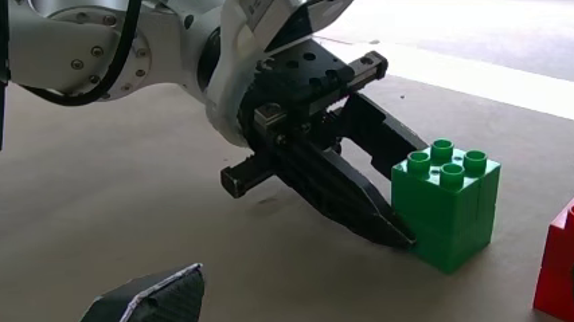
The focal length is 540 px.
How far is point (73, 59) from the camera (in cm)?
26.4
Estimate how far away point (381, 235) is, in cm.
22.3
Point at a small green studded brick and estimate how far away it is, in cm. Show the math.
Position in the image: (442, 185)
Endpoints: (435, 266), (449, 141)
Size in the image = sqrt((449 - 435)^2 + (266 - 141)^2) = 126 px
Real size: about 5.1 cm
Depth = focal length * real size / size in the image = 540 * 5.1 / 126 = 21.9 cm
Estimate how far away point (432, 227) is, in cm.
21.2
